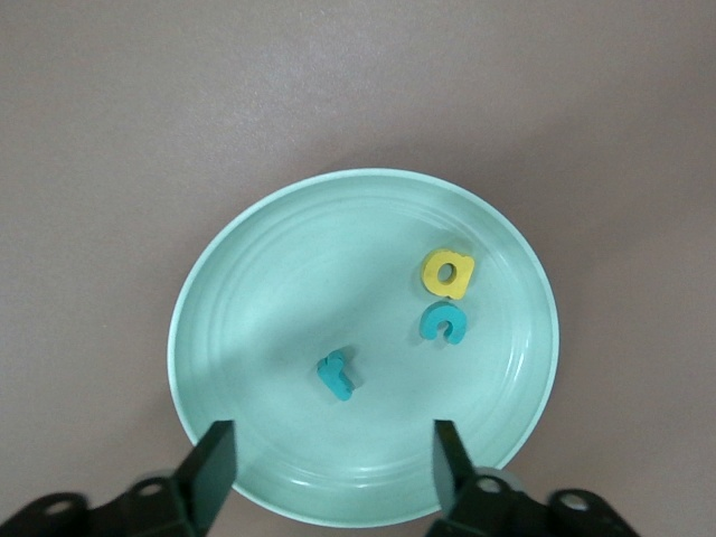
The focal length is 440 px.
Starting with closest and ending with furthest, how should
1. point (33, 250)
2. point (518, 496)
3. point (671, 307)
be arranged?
1. point (518, 496)
2. point (33, 250)
3. point (671, 307)

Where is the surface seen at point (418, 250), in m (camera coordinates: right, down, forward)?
(0.030, -0.012, 0.230)

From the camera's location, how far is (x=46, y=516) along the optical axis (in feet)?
0.320

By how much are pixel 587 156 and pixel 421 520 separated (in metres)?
0.244

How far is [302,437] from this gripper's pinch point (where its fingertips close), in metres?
0.094

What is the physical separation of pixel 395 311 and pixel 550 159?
116 millimetres

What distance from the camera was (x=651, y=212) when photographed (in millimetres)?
242

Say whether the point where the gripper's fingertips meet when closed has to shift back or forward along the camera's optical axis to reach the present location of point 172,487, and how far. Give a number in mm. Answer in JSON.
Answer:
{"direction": "back", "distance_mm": 54}

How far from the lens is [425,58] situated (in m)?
0.210

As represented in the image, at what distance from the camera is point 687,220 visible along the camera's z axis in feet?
0.806

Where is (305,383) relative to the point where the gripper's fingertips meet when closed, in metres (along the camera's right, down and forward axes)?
(-0.021, -0.001, 0.078)

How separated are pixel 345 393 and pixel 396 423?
0.041m

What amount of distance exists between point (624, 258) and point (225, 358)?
231mm

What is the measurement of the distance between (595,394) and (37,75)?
0.345 m

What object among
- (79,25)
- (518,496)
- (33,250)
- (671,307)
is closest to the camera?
(518,496)

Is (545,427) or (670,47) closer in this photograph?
(670,47)

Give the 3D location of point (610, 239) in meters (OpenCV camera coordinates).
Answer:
(0.141, -0.019, 0.244)

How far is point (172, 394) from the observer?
8.17 inches

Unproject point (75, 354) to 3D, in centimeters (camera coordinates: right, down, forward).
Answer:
(-15.3, 4.3, 22.9)

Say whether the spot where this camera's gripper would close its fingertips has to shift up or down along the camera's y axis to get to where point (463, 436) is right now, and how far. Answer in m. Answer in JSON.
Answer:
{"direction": "down", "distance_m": 0.034}

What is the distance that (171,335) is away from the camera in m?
0.203

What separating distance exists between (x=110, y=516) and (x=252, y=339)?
0.129 meters

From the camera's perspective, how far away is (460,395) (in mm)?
253

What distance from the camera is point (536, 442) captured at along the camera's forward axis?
10.79 inches

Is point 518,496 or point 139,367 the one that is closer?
point 518,496

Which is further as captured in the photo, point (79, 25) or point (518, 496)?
point (79, 25)

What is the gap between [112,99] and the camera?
0.200 m
